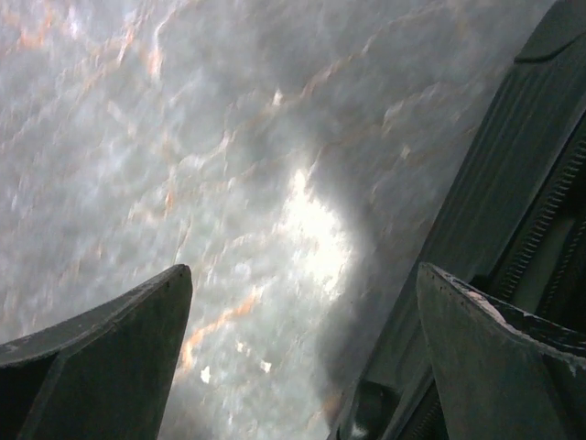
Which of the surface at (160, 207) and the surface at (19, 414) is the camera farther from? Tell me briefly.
The surface at (160, 207), it's more distant.

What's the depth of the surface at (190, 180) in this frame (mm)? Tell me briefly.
250 mm, roughly.

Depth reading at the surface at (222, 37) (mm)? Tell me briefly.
Around 221 mm.

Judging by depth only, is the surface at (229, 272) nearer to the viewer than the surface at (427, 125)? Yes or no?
no

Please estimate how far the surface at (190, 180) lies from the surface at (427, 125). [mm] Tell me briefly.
Somewhere around 146 mm.

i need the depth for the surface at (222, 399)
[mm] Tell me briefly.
The camera is 304 mm from the surface at (222, 399).

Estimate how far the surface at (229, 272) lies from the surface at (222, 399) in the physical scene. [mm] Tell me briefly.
About 109 mm.

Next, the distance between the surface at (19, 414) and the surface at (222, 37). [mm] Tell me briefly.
It's about 206 mm.

